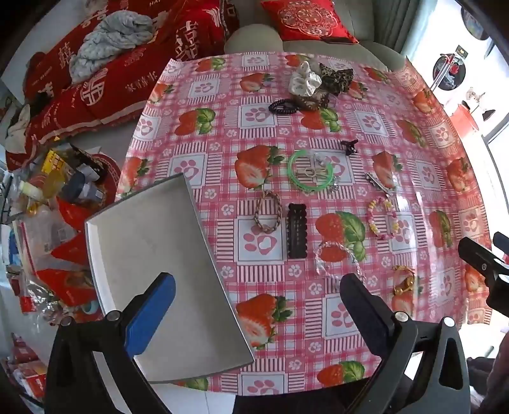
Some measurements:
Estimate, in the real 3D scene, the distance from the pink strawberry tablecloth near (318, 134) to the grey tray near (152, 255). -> 364 mm
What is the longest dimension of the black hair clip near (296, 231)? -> 81 mm
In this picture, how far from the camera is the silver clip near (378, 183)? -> 305 mm
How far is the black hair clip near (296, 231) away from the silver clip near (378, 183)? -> 184 mm
